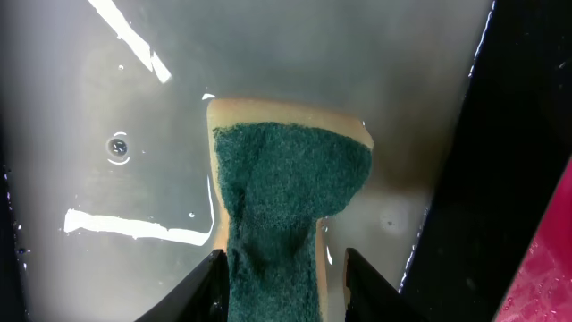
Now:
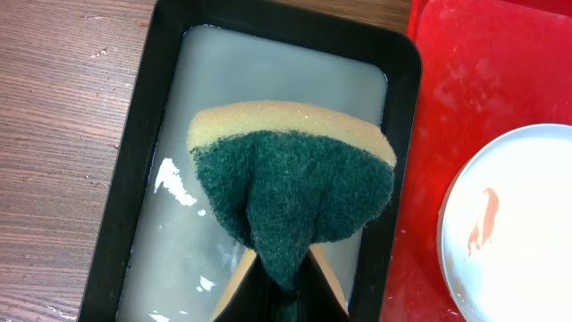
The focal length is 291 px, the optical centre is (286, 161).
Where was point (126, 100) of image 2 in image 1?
out of view
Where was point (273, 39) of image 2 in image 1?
out of view
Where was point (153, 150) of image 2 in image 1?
out of view
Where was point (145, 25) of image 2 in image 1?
out of view
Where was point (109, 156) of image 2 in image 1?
out of view
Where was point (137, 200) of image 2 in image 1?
out of view
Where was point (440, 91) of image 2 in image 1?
out of view
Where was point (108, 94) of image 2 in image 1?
out of view
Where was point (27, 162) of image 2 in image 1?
out of view
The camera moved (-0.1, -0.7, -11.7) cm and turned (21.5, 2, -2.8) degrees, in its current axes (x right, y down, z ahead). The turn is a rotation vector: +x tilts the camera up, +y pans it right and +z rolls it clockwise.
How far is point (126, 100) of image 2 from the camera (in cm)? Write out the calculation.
Same point in image 1: out of view, so can't triangulate
Depth by eye ≈ 22.5 cm
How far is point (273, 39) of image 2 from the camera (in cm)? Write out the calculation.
Same point in image 1: out of view, so can't triangulate
Depth by eye ≈ 23.3 cm
